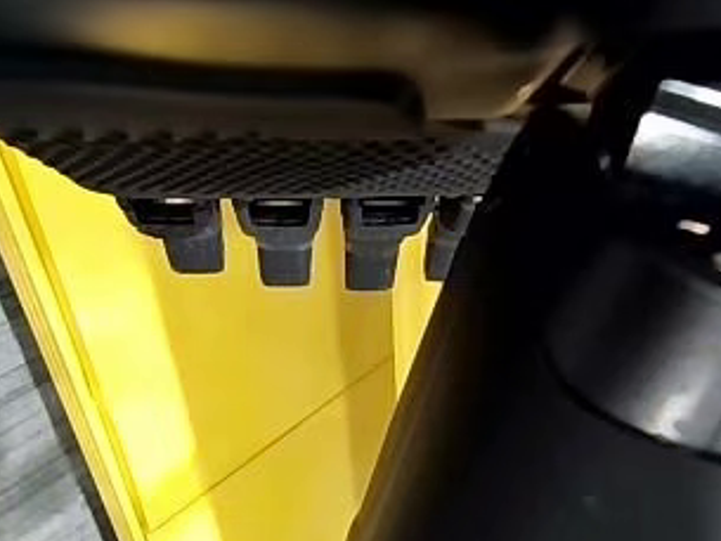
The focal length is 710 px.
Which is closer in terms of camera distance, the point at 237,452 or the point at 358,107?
the point at 358,107

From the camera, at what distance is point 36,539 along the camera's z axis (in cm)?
86.2

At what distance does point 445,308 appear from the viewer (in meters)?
0.063

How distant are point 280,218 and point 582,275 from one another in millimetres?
92

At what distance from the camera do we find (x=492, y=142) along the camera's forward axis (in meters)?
0.070

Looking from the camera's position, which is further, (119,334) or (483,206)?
(119,334)

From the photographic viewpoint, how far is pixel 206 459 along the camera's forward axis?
28.85 inches

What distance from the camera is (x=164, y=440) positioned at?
67.8 centimetres

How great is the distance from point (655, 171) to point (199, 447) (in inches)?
28.25

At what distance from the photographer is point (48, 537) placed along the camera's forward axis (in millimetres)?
874

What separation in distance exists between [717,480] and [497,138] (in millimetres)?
34

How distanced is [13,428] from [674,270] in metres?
0.868

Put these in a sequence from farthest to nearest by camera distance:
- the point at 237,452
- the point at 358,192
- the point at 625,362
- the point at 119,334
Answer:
1. the point at 237,452
2. the point at 119,334
3. the point at 358,192
4. the point at 625,362

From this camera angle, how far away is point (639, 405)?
49 millimetres

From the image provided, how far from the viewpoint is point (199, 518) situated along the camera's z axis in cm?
74.2

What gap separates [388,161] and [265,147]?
0.53 inches

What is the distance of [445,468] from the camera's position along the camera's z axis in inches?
2.34

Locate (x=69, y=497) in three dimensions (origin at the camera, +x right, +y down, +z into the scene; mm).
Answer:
(-371, 291, 880)

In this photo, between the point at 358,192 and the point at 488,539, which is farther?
the point at 358,192

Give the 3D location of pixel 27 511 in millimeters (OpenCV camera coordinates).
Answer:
(-405, 294, 836)

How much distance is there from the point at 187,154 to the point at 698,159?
5.4 centimetres

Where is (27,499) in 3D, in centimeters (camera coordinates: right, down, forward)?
(-40.2, 27.8, 83.1)

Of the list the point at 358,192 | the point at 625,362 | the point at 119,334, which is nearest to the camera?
the point at 625,362
